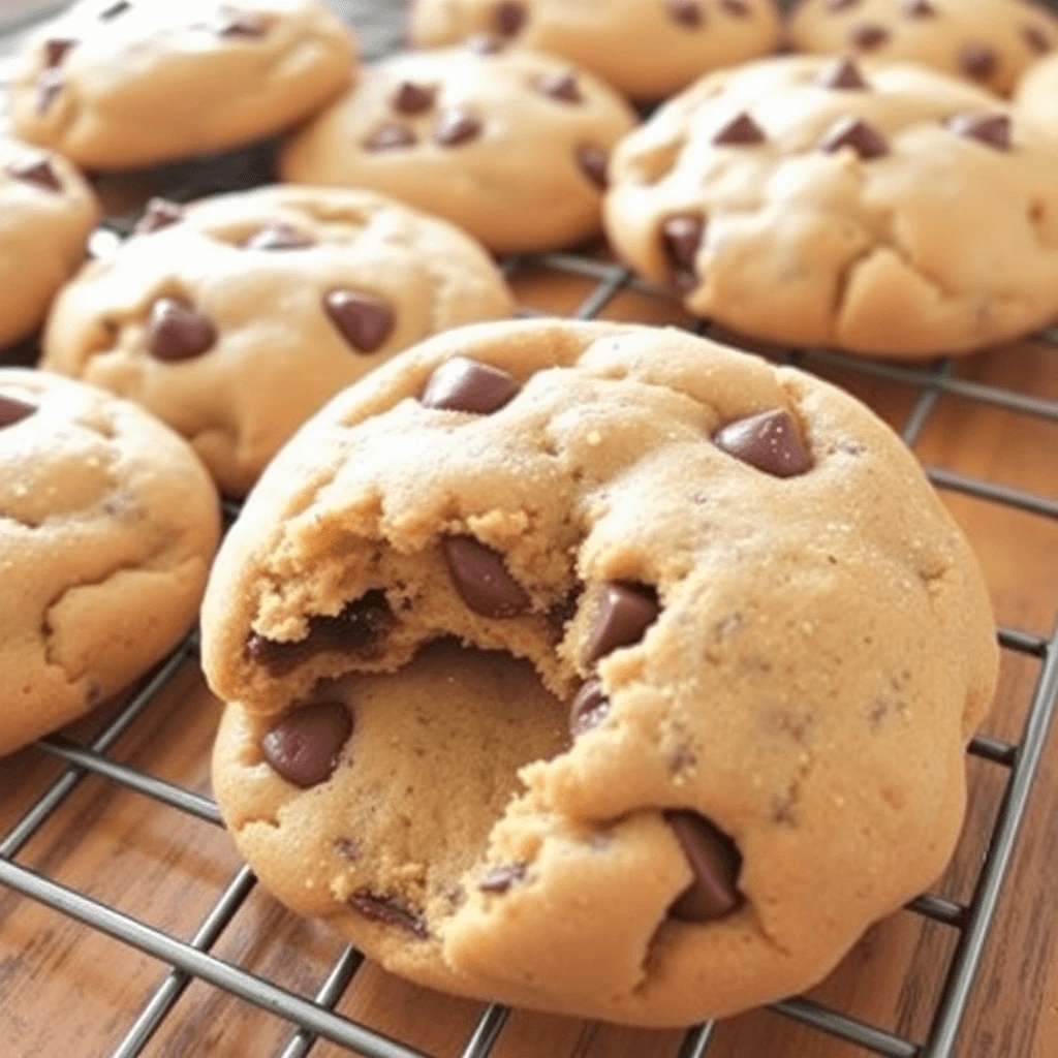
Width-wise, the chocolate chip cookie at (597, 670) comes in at 8 cm.
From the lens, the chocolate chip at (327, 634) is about 22 cm away.
